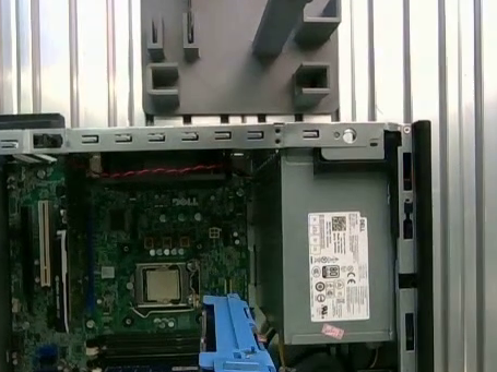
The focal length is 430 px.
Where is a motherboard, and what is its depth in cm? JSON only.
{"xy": [117, 260], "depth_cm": 44.1}
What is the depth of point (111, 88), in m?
0.453
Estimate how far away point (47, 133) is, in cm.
28.4
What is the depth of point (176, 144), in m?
0.287
